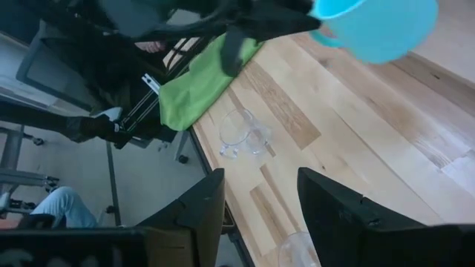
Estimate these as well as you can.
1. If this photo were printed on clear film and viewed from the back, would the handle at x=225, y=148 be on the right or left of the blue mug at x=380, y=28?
Right.
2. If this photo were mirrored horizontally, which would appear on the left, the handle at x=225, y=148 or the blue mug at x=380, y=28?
The blue mug.
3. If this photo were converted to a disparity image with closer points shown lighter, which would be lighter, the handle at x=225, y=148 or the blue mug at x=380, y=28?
The blue mug.
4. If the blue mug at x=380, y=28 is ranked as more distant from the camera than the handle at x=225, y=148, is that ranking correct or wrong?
Wrong.
